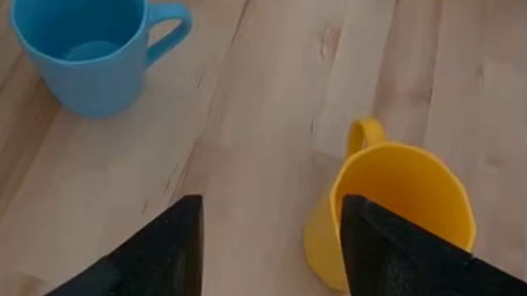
Which way would a fan aimed from the orange mug located at (426, 196) at the blue mug located at (86, 32) push the air, left or right as seen by the camera?
Left
Going by the picture, should the orange mug located at (426, 196) be shifted left or right to make it less off-centre?
Left
Sweeping upward from the bottom border of the picture, would the orange mug located at (426, 196) be reached before the blue mug located at (86, 32)?
Yes
